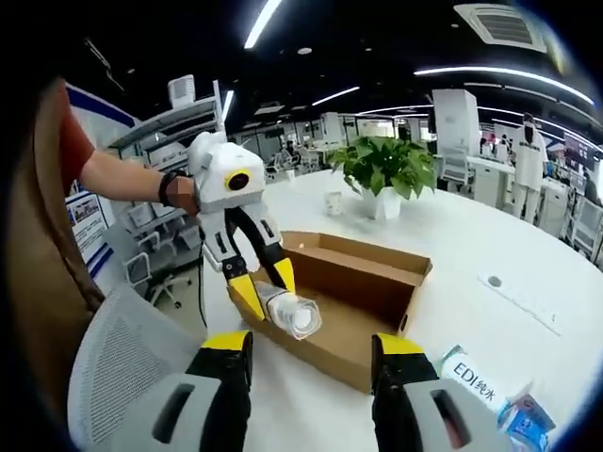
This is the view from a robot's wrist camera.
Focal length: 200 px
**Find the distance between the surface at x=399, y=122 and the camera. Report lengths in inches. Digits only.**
186.6

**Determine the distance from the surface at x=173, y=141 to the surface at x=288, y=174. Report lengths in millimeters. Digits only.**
2725

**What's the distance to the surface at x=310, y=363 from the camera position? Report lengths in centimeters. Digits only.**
26.9

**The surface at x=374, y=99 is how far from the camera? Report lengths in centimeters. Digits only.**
458.5

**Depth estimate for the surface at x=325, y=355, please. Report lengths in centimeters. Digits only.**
21.6

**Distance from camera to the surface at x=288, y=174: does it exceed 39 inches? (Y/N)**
Y.

